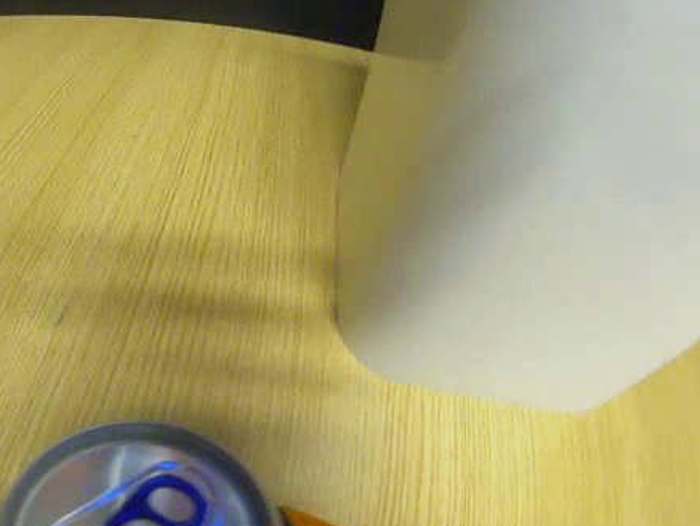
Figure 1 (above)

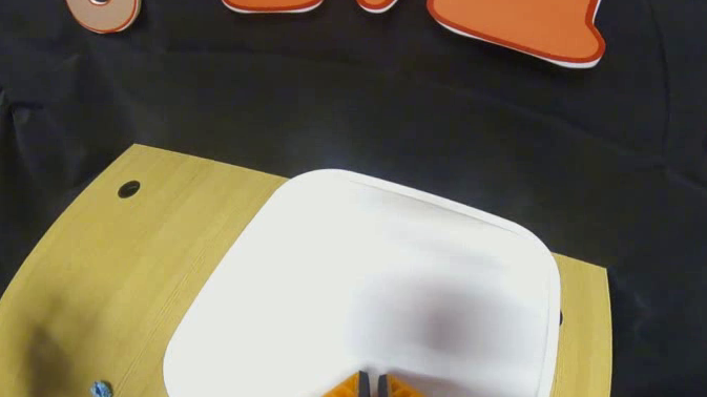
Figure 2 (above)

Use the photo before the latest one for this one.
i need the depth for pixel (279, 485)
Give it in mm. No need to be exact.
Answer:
about 190 millimetres
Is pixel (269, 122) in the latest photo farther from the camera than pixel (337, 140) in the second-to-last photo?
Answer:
yes
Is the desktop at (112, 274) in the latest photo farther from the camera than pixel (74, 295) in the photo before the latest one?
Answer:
yes
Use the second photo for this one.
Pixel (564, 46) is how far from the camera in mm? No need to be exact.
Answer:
about 205 millimetres
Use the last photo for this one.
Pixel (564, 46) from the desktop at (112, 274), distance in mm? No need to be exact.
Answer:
about 681 millimetres
